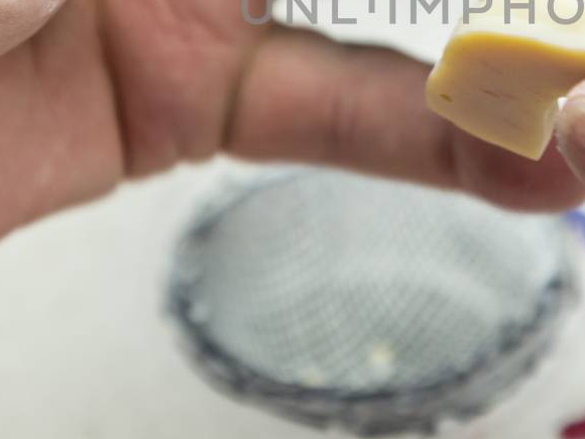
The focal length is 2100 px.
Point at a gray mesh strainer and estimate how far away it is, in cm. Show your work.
Pixel: (365, 300)
Edge pixels: (171, 290), (563, 310)
Span in pixels = sqrt((563 - 171)^2 + (310 - 290)^2) = 393 px
Actual span: about 7.1 cm
Depth = focal length * actual span / span in pixels = 2100 * 7.1 / 393 = 37.9 cm
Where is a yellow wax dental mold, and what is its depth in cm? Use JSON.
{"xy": [558, 51], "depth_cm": 28.8}
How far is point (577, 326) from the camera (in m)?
0.38
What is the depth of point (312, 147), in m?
0.39
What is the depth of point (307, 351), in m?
0.37
